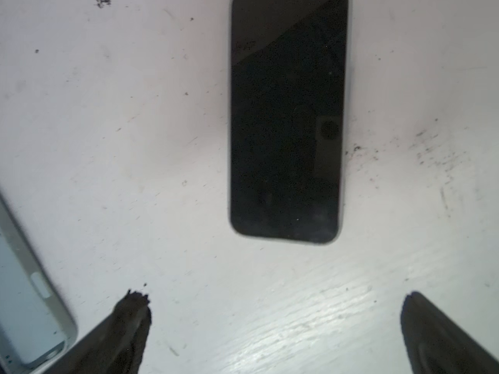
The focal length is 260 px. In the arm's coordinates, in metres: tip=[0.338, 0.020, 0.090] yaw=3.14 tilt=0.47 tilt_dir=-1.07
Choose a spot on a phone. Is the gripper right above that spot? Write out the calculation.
Phone: pixel (289, 17)
Spot straight below the gripper: (301, 236)
Offset right in the picture ≈ -0.006 m
Offset up in the picture ≈ 0.124 m
Picture right, in the arm's axes = (cos(yaw), sin(yaw)) = (cos(3.14), sin(3.14)) = (-1.000, 0.002)
Picture up, in the arm's axes = (-sin(yaw), cos(yaw)) = (-0.002, -1.000)
Move = offset right × picture right + offset up × picture up = -0.006 × (-1.000, 0.002) + 0.124 × (-0.002, -1.000) = (0.006, -0.124) m
Goal = tip + move = (0.338, 0.020) + (0.006, -0.124) = (0.344, -0.104) m
Distance to move = √(0.006² + (-0.124)²) = 0.124 m
Lined up (within 0.02 m)? 0.124 ≥ 0.02, so no
